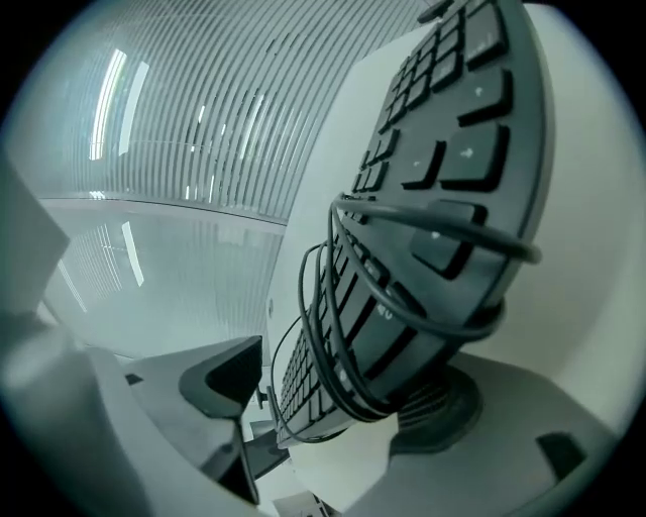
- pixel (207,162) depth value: 10.3 in
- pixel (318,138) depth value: 11.2 in
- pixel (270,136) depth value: 11.0 in
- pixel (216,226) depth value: 14.0 in
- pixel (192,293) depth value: 17.0 in
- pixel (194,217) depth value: 12.1 in
